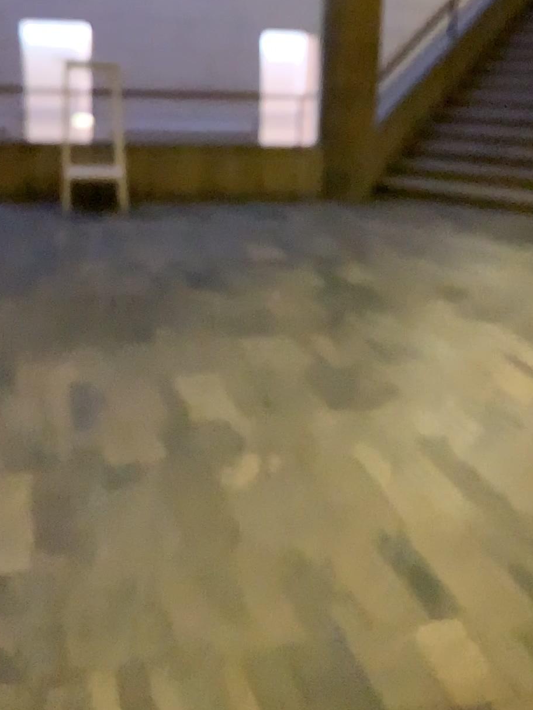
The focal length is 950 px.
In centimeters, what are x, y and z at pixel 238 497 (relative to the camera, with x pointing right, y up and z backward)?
(-9, -44, -303)

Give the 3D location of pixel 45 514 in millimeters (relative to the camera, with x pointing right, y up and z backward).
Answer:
(-652, -469, -2890)

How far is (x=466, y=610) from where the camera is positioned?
2.46 meters

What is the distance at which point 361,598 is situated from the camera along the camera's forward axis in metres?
2.50

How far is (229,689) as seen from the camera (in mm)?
2154

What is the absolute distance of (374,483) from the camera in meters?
3.15

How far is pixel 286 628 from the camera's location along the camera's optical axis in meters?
2.37

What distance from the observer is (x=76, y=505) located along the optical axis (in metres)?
2.95

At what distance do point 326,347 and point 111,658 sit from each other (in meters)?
2.45

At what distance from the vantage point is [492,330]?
4812 millimetres

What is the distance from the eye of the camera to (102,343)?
175 inches

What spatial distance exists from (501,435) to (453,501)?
61 centimetres

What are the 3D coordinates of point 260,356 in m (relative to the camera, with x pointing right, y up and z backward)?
(-0.03, -0.01, -4.35)

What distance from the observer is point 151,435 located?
347 centimetres
